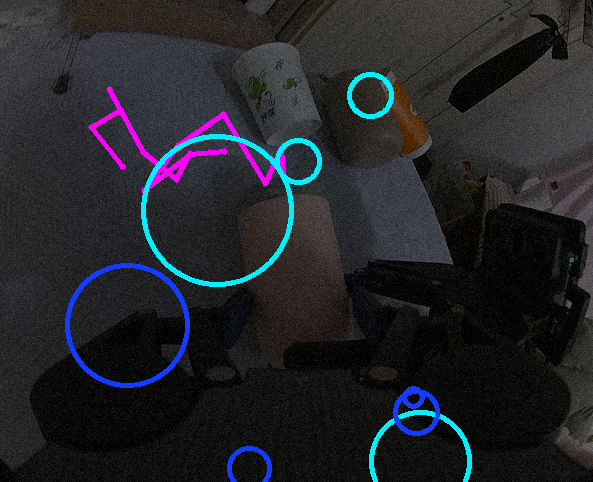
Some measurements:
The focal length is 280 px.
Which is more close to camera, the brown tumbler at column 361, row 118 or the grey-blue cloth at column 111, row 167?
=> grey-blue cloth
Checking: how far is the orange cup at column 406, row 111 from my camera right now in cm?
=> 35.8
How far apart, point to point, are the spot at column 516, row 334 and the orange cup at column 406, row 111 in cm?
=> 33.8
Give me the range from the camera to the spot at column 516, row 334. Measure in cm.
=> 11.8
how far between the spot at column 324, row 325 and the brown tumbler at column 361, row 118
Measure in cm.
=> 21.5
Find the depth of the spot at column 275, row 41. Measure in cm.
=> 52.7
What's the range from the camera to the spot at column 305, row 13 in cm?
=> 46.4
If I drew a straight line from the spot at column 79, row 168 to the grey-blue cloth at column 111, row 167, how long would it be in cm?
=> 2.4
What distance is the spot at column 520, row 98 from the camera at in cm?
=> 93.5
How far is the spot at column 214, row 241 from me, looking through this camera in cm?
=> 18.6
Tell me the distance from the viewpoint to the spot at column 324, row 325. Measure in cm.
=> 14.7
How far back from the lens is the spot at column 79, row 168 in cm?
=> 13.7
